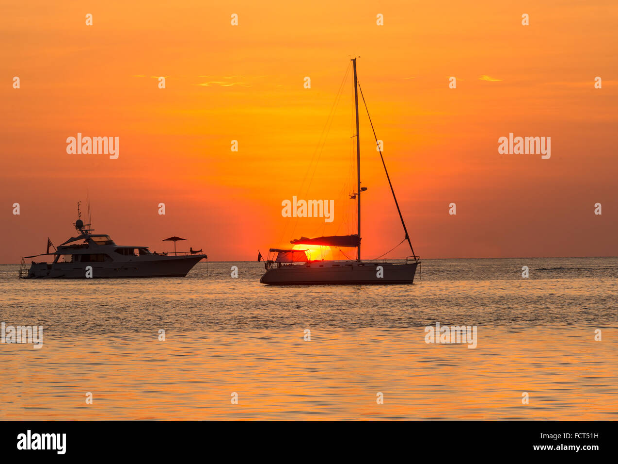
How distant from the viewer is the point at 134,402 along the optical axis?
1588 centimetres

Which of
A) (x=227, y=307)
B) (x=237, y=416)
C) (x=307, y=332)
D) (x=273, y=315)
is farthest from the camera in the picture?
(x=227, y=307)

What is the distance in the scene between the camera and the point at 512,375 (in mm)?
19244

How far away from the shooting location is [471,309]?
51146 mm

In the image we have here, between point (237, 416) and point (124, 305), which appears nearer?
point (237, 416)

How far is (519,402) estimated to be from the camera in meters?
15.5

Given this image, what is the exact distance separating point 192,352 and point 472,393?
12422 millimetres

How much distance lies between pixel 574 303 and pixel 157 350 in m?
41.5

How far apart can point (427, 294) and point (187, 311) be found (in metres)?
31.4

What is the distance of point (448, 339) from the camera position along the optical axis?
28.5 m

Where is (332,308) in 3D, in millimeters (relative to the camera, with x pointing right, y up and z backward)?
(1730, -5716, -51628)

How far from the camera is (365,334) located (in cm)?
3207

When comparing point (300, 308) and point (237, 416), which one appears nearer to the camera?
point (237, 416)

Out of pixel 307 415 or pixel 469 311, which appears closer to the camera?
pixel 307 415

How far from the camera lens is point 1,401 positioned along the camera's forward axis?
52.6 feet

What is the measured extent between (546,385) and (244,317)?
28677mm

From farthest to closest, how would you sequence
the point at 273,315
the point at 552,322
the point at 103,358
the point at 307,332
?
the point at 273,315 > the point at 552,322 > the point at 307,332 > the point at 103,358

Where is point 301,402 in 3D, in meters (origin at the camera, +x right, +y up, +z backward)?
(-0.17, -3.86, -15.75)

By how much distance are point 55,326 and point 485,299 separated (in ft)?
134

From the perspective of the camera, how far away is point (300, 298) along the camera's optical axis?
65498 millimetres

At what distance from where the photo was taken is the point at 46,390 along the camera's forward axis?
17.3 meters

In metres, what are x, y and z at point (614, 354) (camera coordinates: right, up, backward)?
(10.47, -4.17, -23.78)
